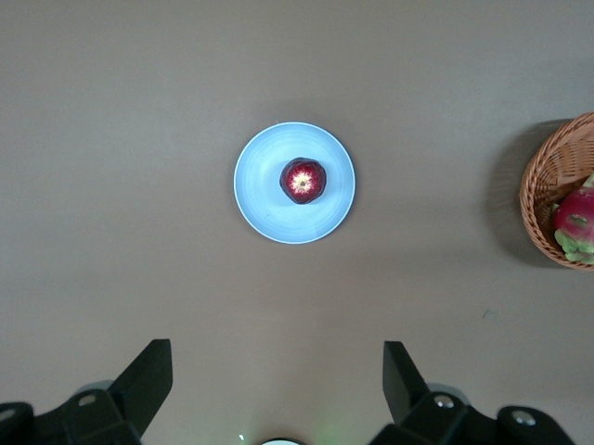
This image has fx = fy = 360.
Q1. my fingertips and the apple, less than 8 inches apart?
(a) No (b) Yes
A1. a

